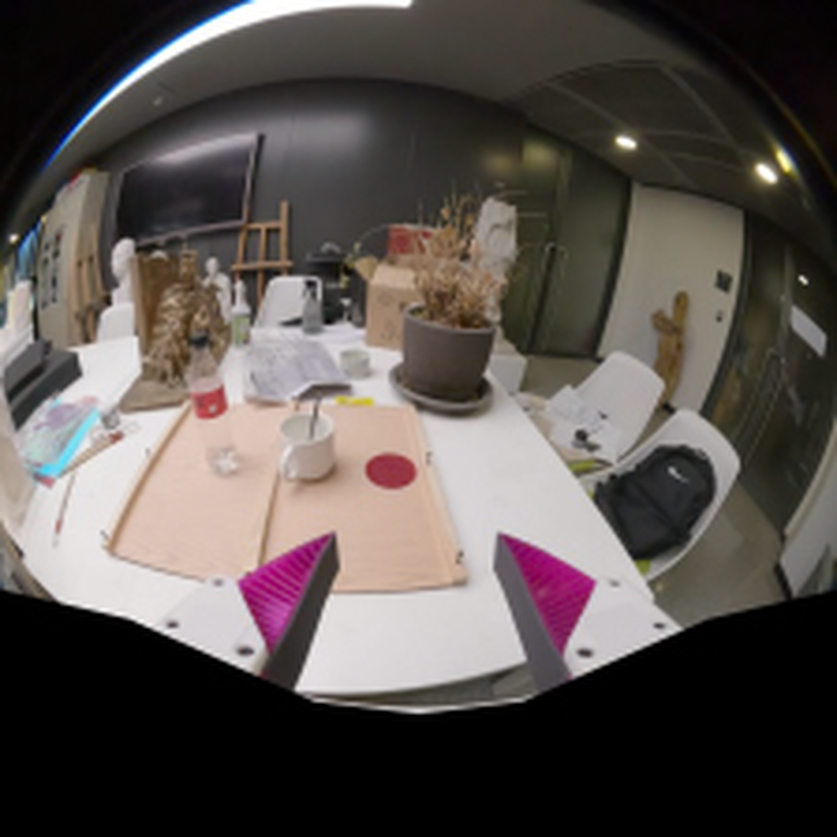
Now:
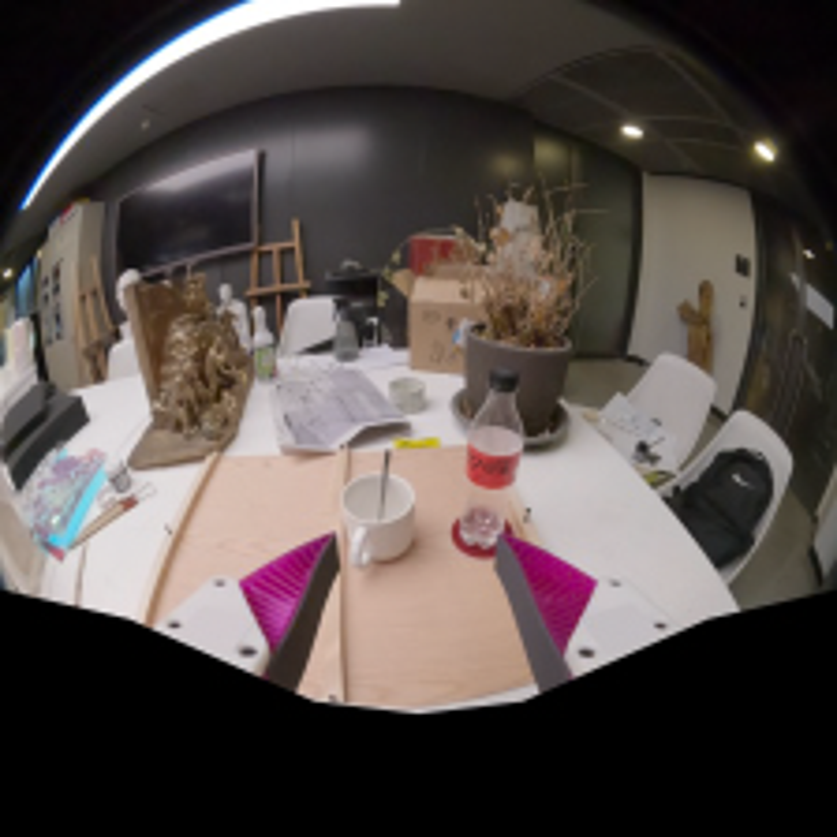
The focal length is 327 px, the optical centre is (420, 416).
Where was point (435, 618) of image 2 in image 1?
[338, 525]
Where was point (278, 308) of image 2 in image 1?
[259, 283]
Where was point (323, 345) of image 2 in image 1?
[296, 320]
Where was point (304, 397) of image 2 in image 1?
[270, 361]
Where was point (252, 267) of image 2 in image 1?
[239, 243]
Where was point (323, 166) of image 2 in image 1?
[317, 152]
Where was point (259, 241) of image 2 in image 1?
[249, 219]
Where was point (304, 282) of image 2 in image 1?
[286, 261]
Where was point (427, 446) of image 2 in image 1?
[363, 404]
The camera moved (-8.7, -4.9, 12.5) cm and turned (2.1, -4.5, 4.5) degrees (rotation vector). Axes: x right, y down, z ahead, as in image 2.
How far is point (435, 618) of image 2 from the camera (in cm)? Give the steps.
Match in image 1: (338, 525)
Lens distortion: too large to triangulate
Depth ≈ 32.4 cm
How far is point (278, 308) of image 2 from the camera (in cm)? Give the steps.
Match in image 1: (259, 283)
Lens distortion: too large to triangulate
Depth ≈ 228.8 cm
